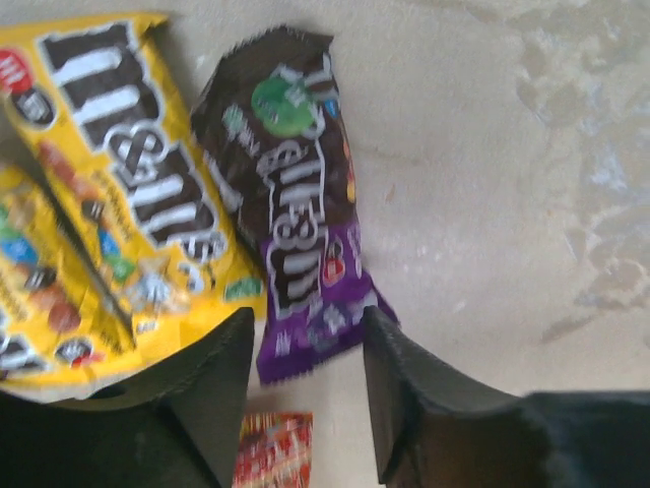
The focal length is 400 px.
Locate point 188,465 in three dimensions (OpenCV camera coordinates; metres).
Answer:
(-0.027, 0.042, 0.076)

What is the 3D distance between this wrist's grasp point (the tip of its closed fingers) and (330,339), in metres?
0.021

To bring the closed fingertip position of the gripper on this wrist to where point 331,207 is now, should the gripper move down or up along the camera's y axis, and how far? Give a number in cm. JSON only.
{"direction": "up", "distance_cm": 3.9}

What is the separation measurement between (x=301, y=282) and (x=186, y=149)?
6.0 cm

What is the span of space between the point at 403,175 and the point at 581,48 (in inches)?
3.37

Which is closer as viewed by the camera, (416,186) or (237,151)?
(237,151)

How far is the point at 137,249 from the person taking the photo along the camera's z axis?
0.463ft

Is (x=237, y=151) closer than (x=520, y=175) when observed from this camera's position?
Yes

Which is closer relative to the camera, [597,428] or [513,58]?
[597,428]

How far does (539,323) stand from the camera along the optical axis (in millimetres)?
218

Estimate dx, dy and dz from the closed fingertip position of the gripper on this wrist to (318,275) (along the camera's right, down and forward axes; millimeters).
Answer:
(4, -14, 3)

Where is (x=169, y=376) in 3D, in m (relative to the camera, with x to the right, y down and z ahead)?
(-0.034, 0.027, 0.083)

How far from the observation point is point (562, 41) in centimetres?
15.4

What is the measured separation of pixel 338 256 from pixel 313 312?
24 millimetres

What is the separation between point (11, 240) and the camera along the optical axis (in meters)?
0.130

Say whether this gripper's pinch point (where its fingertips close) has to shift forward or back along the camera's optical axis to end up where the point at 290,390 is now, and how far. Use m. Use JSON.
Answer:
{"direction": "forward", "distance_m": 0.063}

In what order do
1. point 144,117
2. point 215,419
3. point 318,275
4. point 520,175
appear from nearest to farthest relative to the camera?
point 215,419 → point 144,117 → point 318,275 → point 520,175

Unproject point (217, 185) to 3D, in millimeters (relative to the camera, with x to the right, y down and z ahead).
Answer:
(-38, -21, 133)

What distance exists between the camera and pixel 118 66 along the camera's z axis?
0.112m

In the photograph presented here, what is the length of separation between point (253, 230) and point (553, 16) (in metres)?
0.139

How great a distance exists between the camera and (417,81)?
0.152 m

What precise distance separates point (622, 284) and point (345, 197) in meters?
0.174

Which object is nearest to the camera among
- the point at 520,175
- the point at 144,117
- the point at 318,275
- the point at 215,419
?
the point at 215,419

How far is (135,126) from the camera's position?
0.391 ft

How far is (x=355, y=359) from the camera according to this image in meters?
0.208

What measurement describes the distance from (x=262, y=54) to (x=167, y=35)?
41 millimetres

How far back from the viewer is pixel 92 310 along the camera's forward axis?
0.512 ft
